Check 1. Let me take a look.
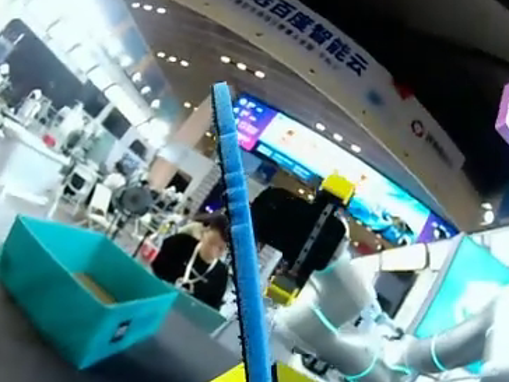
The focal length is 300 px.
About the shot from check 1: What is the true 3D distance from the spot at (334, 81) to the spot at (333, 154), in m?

~2.13 m

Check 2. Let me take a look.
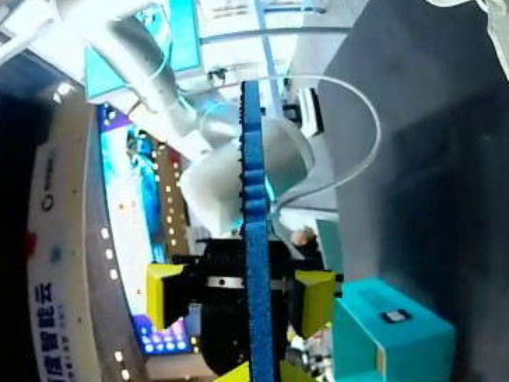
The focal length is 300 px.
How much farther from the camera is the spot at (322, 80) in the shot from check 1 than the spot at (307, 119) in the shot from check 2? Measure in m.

2.18 m

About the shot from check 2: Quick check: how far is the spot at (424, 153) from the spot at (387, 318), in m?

~0.30 m

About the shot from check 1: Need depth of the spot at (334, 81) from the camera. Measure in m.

~5.38 m

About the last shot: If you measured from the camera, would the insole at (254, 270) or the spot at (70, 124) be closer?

The insole at (254, 270)

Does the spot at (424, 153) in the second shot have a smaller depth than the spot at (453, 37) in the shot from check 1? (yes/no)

Yes

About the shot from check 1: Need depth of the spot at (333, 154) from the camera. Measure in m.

~7.06 m

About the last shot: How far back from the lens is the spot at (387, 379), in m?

~0.35 m

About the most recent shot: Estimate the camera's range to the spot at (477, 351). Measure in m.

~0.30 m

